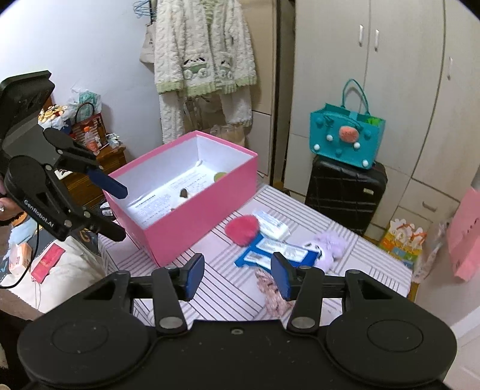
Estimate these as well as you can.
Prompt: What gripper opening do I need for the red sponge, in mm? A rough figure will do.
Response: 60mm.

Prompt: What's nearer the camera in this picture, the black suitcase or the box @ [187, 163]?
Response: The box.

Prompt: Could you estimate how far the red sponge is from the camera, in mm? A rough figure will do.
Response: 400mm.

